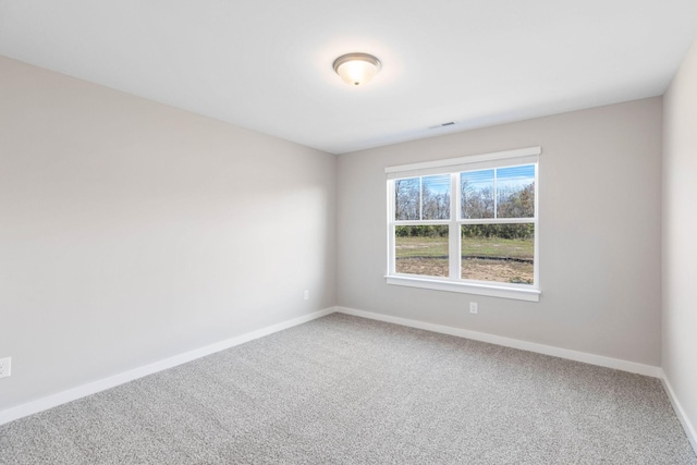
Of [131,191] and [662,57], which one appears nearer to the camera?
[662,57]

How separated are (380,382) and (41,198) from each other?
9.19 ft

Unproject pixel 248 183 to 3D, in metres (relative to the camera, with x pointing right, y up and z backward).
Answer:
(-1.10, 0.54, -3.70)

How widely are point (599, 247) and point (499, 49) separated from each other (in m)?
2.07

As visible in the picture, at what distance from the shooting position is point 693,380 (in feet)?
6.44

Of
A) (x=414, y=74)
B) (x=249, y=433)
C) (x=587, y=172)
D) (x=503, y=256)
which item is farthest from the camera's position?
(x=503, y=256)

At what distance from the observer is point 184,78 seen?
2477 millimetres

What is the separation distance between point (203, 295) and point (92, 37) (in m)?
2.20

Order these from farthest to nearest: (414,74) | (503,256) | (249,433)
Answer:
(503,256), (414,74), (249,433)

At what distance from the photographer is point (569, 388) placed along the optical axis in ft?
8.49

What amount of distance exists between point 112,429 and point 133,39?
7.76ft

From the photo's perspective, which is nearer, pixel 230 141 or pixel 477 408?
pixel 477 408

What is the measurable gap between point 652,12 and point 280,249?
362 centimetres

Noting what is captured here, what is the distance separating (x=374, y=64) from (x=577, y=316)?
289cm

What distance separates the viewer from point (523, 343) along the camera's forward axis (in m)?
3.42

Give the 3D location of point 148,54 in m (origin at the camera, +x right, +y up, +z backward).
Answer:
(-1.28, 1.14, -2.15)

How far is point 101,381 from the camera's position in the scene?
257 cm

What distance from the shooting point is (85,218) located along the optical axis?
2504mm

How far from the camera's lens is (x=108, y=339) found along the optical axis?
8.63 ft

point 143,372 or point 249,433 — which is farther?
point 143,372

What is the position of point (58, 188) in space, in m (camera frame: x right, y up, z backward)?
(-2.05, 0.31, -2.37)

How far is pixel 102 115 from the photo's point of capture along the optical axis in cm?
259

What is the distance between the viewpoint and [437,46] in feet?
6.70
